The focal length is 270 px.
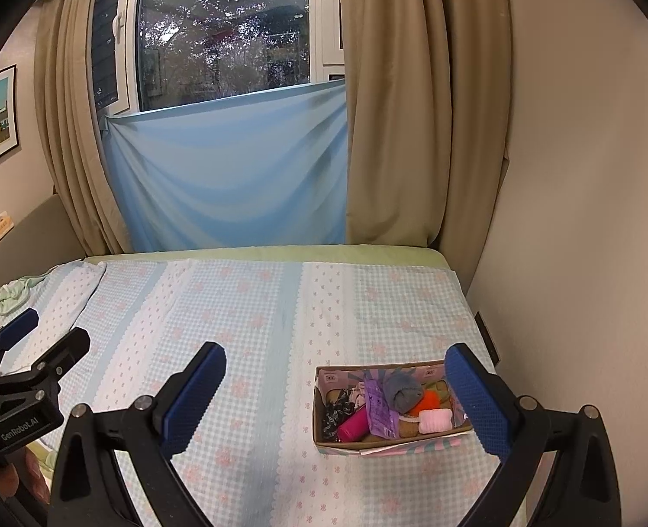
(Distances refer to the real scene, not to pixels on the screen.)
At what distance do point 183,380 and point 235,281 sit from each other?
84.5 centimetres

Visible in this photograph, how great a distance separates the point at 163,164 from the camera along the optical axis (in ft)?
3.43

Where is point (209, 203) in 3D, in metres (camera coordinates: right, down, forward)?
(-0.548, -0.287, 1.169)

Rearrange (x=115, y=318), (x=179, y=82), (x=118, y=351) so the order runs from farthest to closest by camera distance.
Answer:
1. (x=179, y=82)
2. (x=115, y=318)
3. (x=118, y=351)

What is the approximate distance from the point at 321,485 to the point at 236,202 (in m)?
1.13

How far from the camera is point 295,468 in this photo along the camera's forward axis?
0.43 metres

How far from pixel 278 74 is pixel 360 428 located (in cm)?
123.9

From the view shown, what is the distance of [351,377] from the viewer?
0.53m

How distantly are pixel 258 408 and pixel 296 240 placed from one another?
854mm

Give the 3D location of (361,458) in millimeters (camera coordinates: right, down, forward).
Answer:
(73, 398, 433)

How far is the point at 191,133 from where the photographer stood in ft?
3.17

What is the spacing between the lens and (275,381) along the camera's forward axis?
602 millimetres

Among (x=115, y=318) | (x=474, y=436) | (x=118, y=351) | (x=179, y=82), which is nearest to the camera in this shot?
(x=474, y=436)

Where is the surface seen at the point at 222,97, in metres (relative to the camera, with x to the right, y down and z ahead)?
(-0.458, -0.742, 0.957)

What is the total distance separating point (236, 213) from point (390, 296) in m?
0.81

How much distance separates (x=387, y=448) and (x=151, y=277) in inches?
39.89

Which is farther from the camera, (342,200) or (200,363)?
(342,200)

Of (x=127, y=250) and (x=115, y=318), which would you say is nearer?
(x=115, y=318)

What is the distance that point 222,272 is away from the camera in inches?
36.21

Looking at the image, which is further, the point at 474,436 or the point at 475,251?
the point at 475,251

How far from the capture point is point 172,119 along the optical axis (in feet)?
3.03

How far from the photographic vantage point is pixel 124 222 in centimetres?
121.8

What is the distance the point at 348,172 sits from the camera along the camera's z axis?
0.92 m
